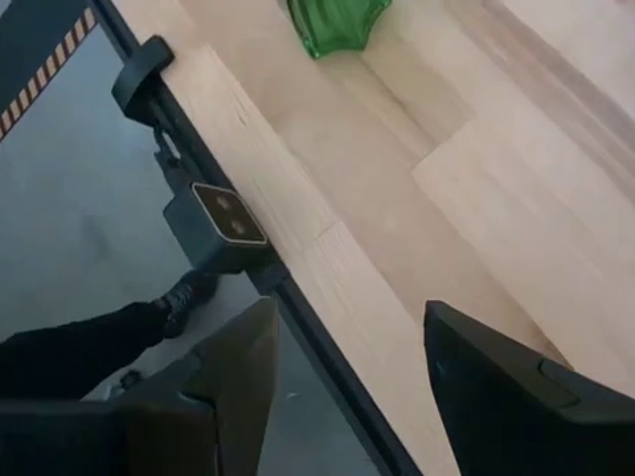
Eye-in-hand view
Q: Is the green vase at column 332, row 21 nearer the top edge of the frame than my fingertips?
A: yes
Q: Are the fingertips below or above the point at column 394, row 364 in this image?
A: above
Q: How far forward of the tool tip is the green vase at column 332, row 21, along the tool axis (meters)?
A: ~0.173m
